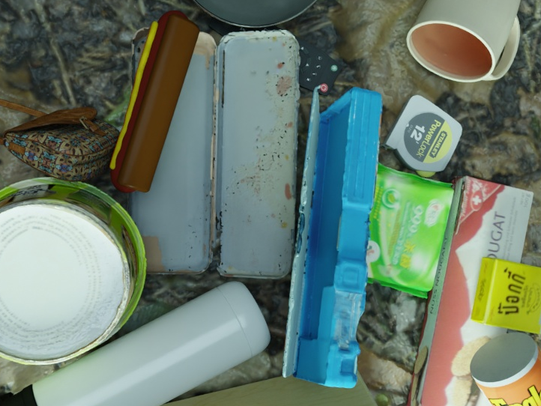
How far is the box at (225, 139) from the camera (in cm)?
60.5
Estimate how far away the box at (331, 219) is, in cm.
58.4
